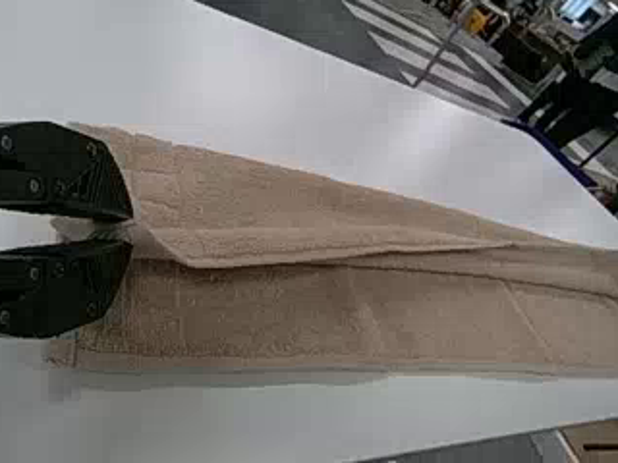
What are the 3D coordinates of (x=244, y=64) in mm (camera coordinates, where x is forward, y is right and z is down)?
(517, -82, -210)

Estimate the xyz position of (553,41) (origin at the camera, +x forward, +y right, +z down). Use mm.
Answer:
(8135, 4530, -3552)

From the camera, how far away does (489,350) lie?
0.365 metres

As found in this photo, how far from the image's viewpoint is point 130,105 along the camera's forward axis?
1.143ft

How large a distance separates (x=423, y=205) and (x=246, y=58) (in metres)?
0.294

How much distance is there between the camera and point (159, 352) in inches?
8.67

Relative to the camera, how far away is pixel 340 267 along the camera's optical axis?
1.109 ft

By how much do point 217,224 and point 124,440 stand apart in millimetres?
149

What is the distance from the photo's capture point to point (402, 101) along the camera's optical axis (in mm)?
721

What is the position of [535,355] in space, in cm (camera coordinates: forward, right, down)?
(39.2, 20.3, 11.2)

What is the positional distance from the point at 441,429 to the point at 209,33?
50.7 cm

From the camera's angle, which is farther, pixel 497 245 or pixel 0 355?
pixel 497 245

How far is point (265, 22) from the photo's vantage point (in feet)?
10.930

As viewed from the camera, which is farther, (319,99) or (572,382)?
(319,99)

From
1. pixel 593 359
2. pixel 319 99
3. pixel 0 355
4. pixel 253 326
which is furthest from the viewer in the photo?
pixel 319 99

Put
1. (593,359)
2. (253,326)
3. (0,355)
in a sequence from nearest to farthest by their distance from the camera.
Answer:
(0,355), (253,326), (593,359)

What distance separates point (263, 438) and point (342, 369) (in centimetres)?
7.9

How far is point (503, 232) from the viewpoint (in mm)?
494

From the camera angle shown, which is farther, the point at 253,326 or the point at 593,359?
the point at 593,359

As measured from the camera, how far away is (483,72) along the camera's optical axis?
651.8 centimetres

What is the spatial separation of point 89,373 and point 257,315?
0.105 metres

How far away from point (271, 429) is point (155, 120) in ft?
0.870

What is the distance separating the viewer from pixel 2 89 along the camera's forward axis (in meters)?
0.283
